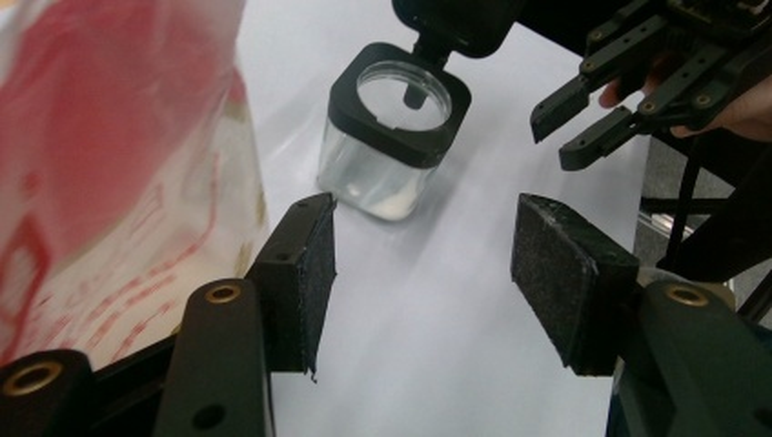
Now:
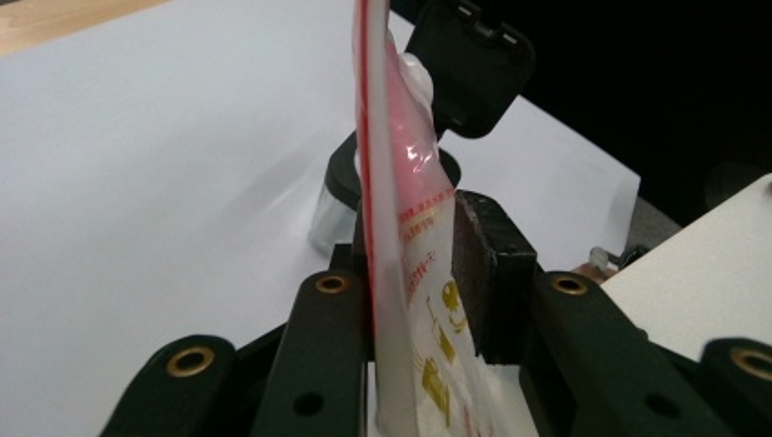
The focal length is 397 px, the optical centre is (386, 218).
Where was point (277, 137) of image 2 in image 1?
[273, 85]
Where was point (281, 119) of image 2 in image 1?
[275, 66]
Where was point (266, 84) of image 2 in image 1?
[255, 32]
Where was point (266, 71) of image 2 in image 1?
[254, 19]
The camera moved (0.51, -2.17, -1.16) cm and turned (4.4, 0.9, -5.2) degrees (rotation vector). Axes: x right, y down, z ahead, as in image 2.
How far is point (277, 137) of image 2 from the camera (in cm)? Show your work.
In image 1: (273, 85)
Lens distortion: small
With the camera's turn undone = (273, 85) rotated by (-4.4, -0.9, 5.2) degrees = (280, 108)
Disparity in y = 108 − 137 = -29 px
Pixels from centre = 108 − 218 = -110 px
Depth = (focal length × move down − pixels from centre × move ahead) ÷ disparity = (397 × (-2.17) − (-110) × (-1.16)) ÷ (-29) = (-861.49 − 127.6) ÷ (-29) = -989.09 ÷ (-29) = 34.1 cm
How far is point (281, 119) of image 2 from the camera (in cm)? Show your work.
In image 1: (275, 66)
Lens distortion: small
With the camera's turn undone = (275, 66) rotated by (-4.4, -0.9, 5.2) degrees = (284, 90)
Disparity in y = 90 − 119 = -29 px
Pixels from centre = 90 − 218 = -128 px
Depth = (focal length × move down − pixels from centre × move ahead) ÷ disparity = (397 × (-2.17) − (-128) × (-1.16)) ÷ (-29) = (-861.49 − 148.48) ÷ (-29) = -1009.97 ÷ (-29) = 34.8 cm
